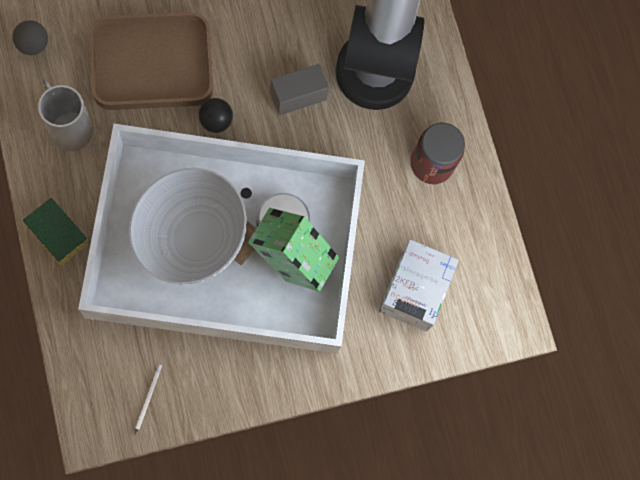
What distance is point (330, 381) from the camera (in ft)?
5.606

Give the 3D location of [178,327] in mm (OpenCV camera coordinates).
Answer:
(-218, 135, 1675)

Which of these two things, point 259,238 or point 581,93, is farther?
point 581,93

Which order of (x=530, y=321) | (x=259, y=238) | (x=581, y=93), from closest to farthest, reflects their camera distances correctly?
1. (x=259, y=238)
2. (x=530, y=321)
3. (x=581, y=93)

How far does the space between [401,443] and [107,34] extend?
119.6cm

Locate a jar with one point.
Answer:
(437, 153)

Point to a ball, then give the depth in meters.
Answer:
[215,115], 1.747 meters

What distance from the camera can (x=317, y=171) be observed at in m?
1.779

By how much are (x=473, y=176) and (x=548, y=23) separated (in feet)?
3.748

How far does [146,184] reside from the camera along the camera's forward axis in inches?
69.44

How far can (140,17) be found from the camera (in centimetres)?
181.4

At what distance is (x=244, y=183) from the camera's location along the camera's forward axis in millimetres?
1777

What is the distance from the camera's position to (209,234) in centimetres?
169.6

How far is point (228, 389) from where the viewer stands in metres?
1.694

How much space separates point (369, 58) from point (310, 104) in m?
0.167

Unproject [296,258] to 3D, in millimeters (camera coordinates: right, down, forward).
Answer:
(-35, 28, 1622)

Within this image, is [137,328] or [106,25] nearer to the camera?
[137,328]

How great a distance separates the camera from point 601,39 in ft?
9.206

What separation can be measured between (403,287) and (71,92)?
0.600 meters
